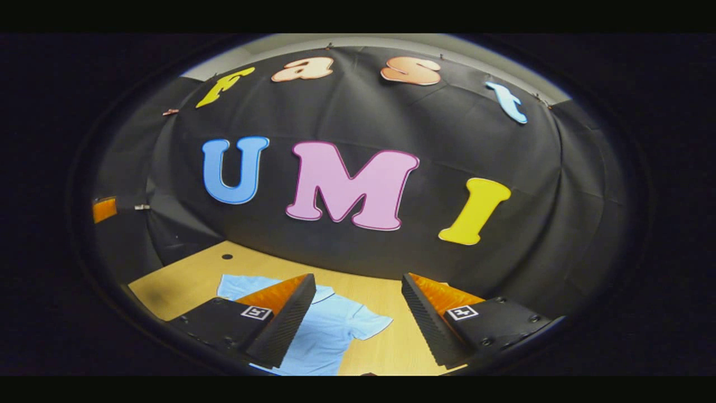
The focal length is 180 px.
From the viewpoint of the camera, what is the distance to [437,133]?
459 millimetres

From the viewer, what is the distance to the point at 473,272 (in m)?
0.636

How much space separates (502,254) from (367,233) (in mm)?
633

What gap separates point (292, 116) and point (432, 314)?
0.607 meters

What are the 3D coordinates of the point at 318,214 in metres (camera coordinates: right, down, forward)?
(-0.137, 0.031, 0.588)

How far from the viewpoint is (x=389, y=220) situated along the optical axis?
575mm

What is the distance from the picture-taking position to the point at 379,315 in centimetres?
51.4

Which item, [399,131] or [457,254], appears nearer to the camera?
[399,131]

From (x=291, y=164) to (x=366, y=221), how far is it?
32.3 centimetres

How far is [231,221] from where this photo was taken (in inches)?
25.18

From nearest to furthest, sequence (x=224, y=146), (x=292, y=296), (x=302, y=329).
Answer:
(x=292, y=296) → (x=302, y=329) → (x=224, y=146)

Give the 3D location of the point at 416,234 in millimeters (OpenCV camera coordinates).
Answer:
(199, 113, 588)

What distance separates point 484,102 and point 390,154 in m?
0.414

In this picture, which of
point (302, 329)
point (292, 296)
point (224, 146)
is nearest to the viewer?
point (292, 296)

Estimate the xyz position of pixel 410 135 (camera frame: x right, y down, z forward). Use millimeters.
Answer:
(151, -235, 472)

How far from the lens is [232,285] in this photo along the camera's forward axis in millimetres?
486

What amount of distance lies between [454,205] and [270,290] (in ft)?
1.898

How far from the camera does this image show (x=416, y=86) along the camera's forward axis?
40.2cm

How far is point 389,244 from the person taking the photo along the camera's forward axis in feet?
2.015

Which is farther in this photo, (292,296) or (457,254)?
(457,254)

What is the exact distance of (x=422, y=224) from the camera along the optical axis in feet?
1.872

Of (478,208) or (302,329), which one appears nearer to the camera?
(302,329)

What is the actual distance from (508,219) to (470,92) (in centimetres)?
54.7
